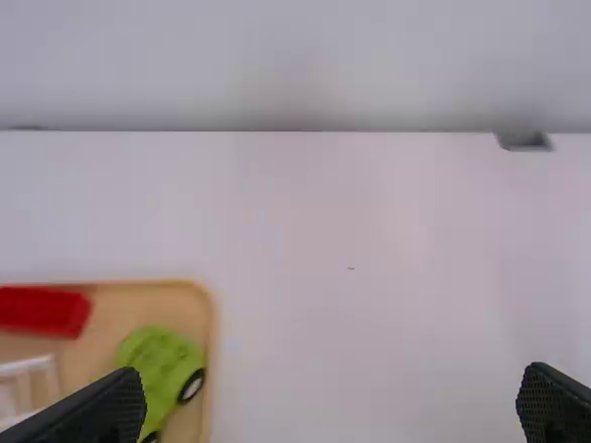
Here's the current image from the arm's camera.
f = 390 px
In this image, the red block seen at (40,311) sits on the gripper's left.
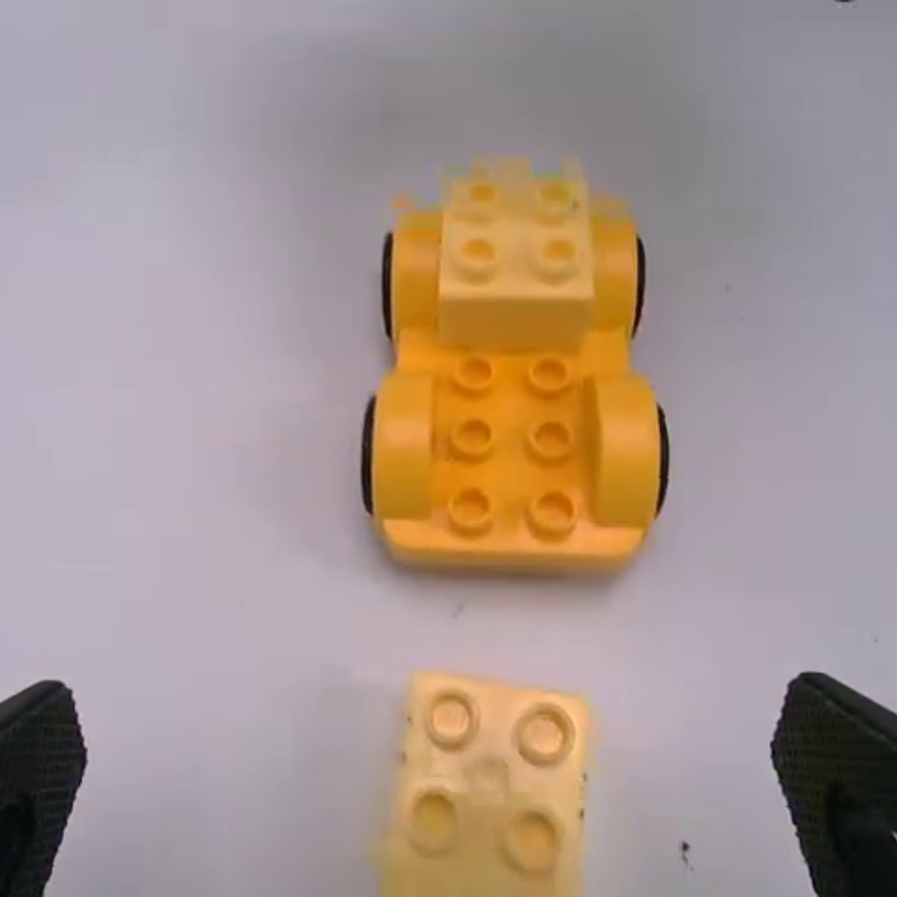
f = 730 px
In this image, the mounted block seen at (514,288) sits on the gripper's right.
